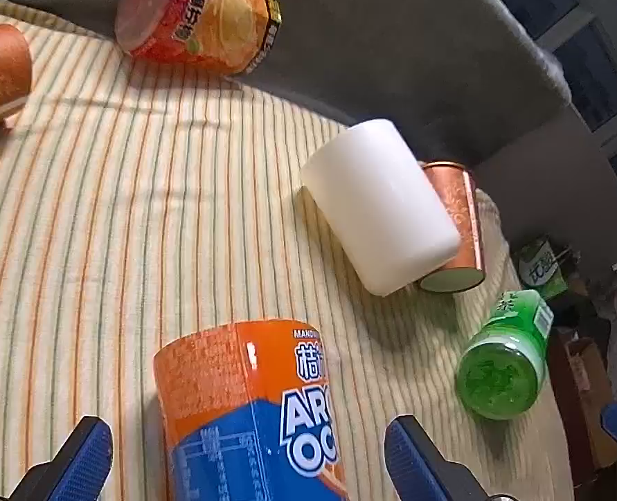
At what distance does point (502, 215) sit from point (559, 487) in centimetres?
45.9

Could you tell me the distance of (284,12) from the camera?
338 mm

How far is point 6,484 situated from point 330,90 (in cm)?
42.2

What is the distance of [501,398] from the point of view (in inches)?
10.62

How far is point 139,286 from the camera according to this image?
184 millimetres

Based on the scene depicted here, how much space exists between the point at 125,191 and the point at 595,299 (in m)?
1.22

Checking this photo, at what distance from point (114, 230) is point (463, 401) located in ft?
0.85

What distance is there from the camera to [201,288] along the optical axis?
0.670ft

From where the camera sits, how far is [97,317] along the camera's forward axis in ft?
0.54

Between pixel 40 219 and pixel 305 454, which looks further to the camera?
pixel 40 219

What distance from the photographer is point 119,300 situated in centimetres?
17.4

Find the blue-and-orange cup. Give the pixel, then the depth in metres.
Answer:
(257,498), 0.107 metres

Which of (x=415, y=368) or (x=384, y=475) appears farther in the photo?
(x=415, y=368)

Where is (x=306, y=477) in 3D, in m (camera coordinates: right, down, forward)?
(0.001, 0.067, 0.114)

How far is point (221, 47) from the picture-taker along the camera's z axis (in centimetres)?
27.0

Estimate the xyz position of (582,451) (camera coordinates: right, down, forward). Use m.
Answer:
(0.521, 0.338, 0.599)

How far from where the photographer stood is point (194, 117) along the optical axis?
0.872 ft

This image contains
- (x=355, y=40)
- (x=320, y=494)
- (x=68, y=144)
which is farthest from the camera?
(x=355, y=40)
